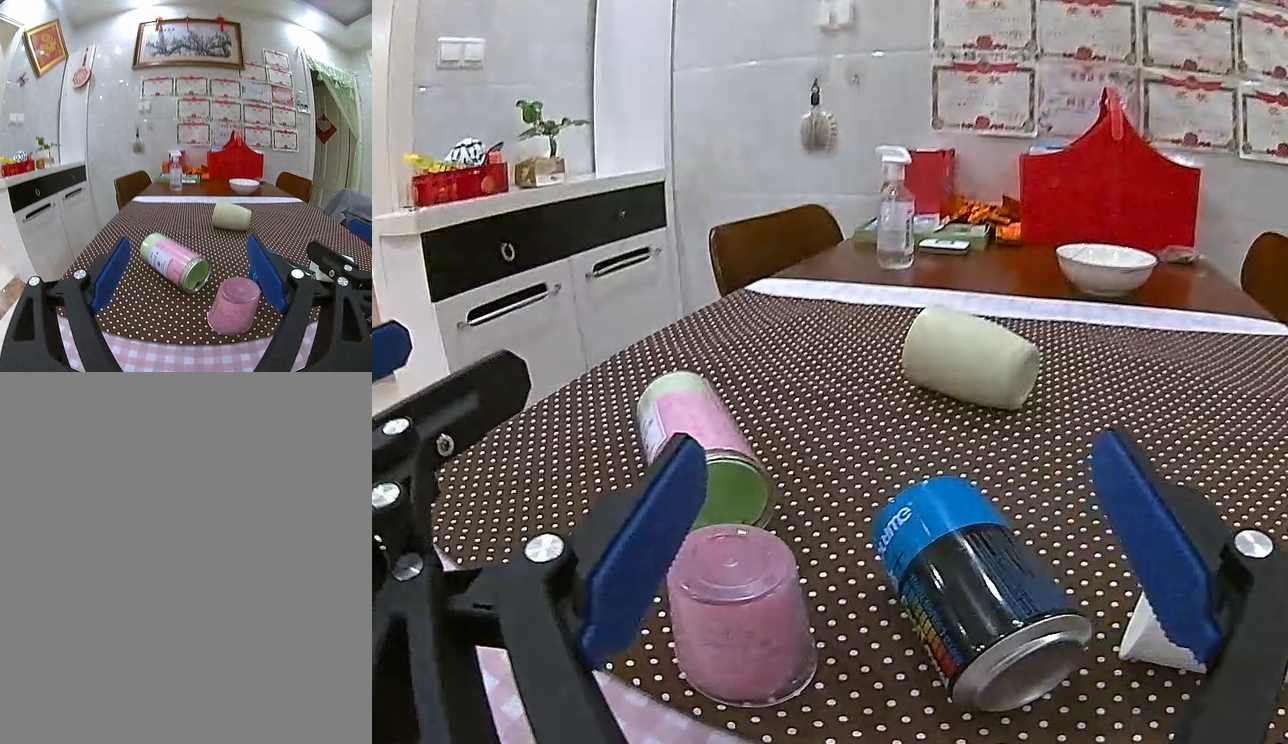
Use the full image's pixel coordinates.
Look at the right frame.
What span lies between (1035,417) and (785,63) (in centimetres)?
132.4

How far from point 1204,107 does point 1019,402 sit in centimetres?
114.3

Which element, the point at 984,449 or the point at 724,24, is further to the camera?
the point at 724,24

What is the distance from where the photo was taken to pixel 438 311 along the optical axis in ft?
3.133

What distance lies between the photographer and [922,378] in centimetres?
48.8

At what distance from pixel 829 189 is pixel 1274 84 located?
4.191 feet

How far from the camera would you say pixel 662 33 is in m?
1.436

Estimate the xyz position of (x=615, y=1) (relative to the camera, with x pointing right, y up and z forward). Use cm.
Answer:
(-78.9, 121.3, 143.8)

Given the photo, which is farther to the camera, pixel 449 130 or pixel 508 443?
pixel 449 130

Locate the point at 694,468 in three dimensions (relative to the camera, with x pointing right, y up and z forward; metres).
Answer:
(-0.029, -0.021, 0.114)

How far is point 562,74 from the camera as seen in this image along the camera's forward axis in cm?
146.1

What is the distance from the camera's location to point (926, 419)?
1.515ft

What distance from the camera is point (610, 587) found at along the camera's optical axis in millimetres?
77

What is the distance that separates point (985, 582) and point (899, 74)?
1.364 metres

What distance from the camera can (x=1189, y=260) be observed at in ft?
3.077

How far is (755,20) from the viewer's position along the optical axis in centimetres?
133.8
